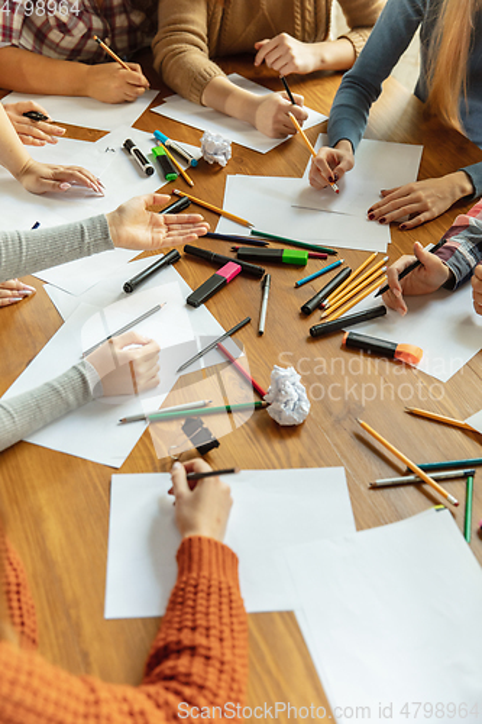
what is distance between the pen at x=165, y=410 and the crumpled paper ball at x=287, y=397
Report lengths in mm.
Around 168 mm.
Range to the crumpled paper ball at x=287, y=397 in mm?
Close to 1000 mm.
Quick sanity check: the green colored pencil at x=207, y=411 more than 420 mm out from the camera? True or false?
True
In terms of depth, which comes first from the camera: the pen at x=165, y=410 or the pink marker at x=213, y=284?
The closer one is the pen.
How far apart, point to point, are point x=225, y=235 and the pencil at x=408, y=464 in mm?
Close to 516 mm.
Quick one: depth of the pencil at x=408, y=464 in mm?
It's about 972 mm away.
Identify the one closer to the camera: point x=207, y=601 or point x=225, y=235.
Point x=207, y=601 is closer.
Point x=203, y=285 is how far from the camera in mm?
It's roughly 1181 mm from the lens.
